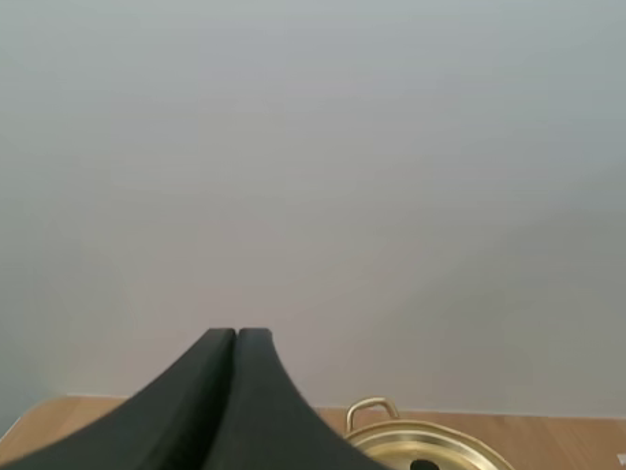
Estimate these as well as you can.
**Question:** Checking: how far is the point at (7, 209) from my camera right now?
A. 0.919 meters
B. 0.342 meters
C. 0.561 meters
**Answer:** C

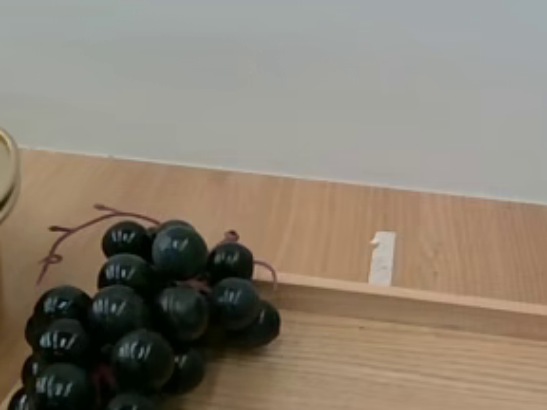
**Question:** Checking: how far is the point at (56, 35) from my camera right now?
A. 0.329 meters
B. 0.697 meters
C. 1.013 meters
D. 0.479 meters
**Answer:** D

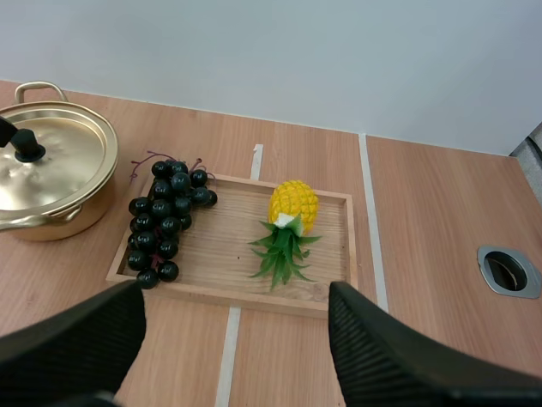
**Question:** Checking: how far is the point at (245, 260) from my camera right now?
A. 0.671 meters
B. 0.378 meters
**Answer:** B

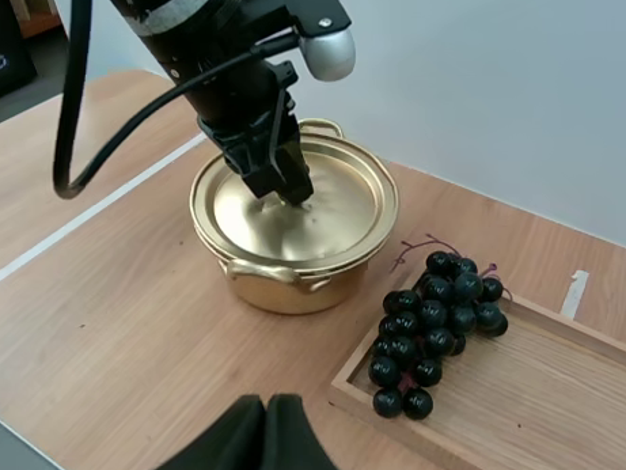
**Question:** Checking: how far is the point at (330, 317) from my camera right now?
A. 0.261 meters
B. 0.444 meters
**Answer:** B

